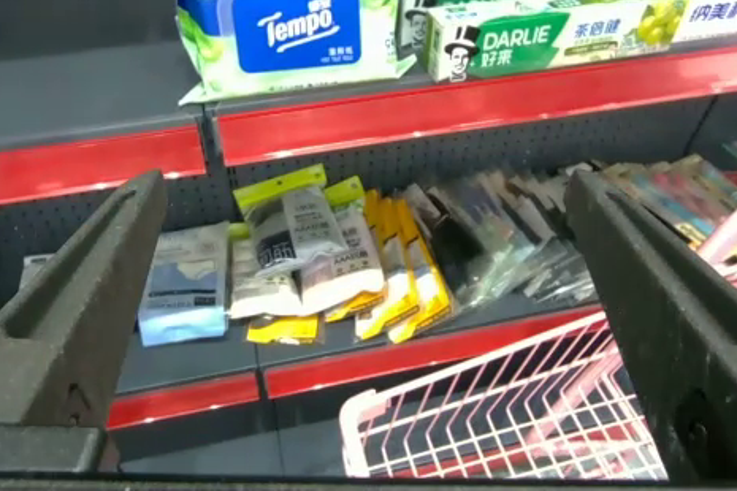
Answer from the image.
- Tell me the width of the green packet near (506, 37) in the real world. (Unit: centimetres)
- Roughly 5.5 centimetres.
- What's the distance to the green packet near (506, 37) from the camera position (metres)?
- Approximately 0.414 metres.
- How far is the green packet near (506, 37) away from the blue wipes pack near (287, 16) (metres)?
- It's about 0.174 metres.
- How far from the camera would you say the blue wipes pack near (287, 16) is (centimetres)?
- It's about 39.0 centimetres away.
